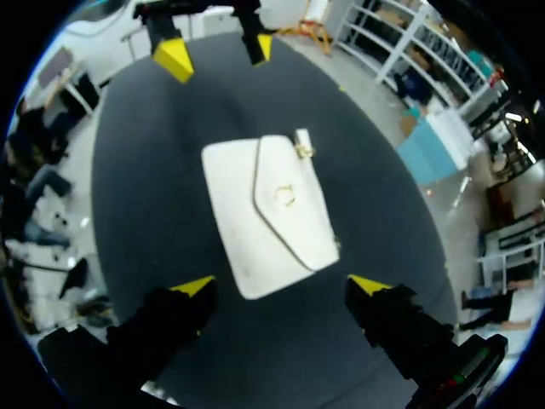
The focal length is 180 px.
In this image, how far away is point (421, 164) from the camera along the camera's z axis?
1277 millimetres

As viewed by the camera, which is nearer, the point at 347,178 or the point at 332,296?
the point at 332,296

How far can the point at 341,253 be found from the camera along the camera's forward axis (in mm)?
275

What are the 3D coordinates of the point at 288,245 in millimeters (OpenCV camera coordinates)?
(8, 39, 203)

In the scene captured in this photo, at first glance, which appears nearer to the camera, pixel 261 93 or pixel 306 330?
pixel 306 330

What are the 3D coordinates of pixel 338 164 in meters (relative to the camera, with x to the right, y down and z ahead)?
(0.110, -0.091, 0.325)

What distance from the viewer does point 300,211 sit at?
0.22 meters

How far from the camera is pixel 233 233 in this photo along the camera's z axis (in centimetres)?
19.7

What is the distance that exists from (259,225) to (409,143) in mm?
1744

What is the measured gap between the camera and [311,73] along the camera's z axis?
0.42 meters

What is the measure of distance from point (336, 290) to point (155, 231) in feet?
0.97

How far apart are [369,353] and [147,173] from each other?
51.6 centimetres

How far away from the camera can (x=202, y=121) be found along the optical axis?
11.75 inches

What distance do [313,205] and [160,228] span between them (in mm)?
228

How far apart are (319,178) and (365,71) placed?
310.1 cm

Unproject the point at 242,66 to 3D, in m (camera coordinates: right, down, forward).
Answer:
(-0.107, -0.403, 0.376)

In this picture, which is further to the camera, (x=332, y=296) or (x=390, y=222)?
(x=390, y=222)

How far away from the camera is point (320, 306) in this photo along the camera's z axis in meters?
0.24

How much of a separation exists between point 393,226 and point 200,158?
0.38 metres

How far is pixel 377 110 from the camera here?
65.15 inches

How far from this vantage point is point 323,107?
37.0 cm
